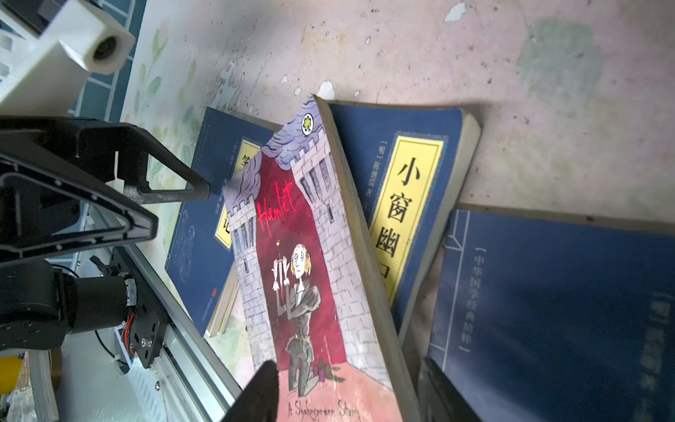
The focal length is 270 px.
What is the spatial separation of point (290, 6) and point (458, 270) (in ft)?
0.842

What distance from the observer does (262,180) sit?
210mm

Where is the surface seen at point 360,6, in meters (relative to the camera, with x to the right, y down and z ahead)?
(0.018, -0.142, 0.203)

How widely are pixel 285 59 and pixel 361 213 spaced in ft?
0.548

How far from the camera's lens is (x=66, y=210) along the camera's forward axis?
17.4 centimetres

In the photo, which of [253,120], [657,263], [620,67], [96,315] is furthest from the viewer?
[96,315]

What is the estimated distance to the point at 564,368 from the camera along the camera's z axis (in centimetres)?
10.7

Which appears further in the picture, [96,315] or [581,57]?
[96,315]

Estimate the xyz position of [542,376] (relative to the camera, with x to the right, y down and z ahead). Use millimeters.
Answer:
(88, 67, 111)

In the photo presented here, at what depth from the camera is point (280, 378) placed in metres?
0.177

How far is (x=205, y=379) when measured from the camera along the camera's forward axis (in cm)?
26.6

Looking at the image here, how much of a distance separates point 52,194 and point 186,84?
0.241m

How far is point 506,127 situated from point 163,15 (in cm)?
51.9

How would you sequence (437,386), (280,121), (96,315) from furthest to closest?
(96,315) → (280,121) → (437,386)

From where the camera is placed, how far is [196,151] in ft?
0.991

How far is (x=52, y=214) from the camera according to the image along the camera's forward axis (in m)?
0.165

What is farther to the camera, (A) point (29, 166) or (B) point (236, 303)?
(B) point (236, 303)

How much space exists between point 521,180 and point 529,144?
0.68 inches

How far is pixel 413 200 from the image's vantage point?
0.145 meters

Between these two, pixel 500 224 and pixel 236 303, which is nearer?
pixel 500 224

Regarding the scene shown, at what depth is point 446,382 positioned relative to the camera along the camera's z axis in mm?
73

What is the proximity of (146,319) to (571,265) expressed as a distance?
41.1 cm

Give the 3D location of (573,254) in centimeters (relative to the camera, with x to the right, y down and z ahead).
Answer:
(9.9, 1.7, 10.9)
